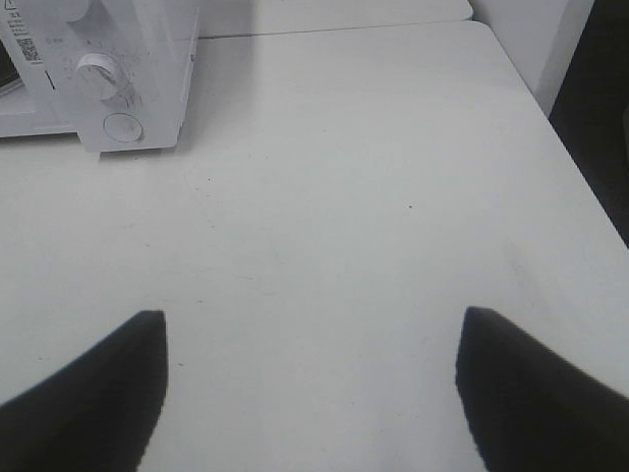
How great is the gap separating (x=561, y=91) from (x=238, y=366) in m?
0.500

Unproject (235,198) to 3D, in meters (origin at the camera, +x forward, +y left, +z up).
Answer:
(0.499, 0.078, 0.037)

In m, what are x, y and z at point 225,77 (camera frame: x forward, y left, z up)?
(0.631, 0.112, 0.199)

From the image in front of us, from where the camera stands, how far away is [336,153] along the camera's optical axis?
0.539m

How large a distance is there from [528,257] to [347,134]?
8.92 inches

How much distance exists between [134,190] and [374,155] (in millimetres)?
248

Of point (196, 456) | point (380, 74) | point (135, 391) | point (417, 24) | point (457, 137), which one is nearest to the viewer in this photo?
point (135, 391)

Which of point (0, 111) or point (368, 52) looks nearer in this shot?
point (0, 111)

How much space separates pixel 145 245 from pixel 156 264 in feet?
0.087

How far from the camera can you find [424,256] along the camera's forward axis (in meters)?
0.450

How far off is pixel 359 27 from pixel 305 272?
0.418 meters

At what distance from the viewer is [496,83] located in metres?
0.609

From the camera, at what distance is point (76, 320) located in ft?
1.374

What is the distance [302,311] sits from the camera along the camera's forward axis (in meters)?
0.417

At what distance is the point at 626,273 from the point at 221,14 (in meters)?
0.608

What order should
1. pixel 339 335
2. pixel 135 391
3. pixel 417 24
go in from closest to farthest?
pixel 135 391, pixel 339 335, pixel 417 24

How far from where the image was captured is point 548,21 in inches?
21.42

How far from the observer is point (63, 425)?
74 mm

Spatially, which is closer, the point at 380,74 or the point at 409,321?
the point at 409,321

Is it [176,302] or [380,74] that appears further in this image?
[380,74]

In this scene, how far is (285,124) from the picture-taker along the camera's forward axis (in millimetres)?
570

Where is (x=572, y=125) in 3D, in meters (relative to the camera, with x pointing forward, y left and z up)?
(1.645, -0.832, 0.357)

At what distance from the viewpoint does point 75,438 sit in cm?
7.7
